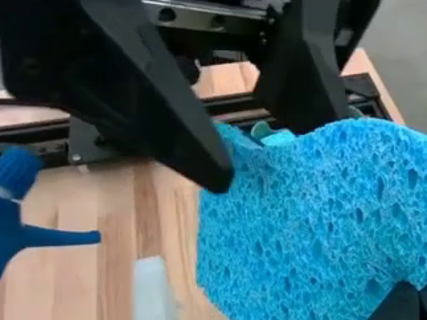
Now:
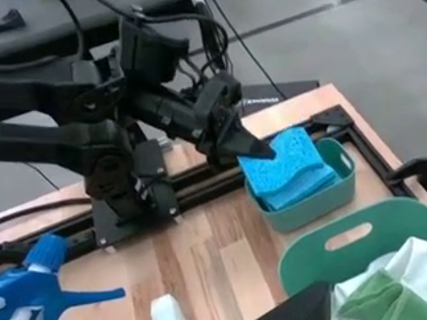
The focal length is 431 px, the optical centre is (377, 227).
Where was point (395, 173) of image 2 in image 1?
hidden
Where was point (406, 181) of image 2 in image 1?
hidden
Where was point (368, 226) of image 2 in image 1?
hidden
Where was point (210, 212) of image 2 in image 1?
hidden
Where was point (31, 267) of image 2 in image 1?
out of view
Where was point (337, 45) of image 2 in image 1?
hidden
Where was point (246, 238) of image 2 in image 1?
hidden
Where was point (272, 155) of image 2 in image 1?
hidden
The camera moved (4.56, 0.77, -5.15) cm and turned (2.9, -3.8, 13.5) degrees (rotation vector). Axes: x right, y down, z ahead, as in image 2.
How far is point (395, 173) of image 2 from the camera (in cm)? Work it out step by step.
In image 1: hidden, so can't triangulate
Estimated depth ≈ 65.3 cm
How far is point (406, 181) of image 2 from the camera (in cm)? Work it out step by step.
In image 1: hidden, so can't triangulate
Estimated depth ≈ 65.6 cm
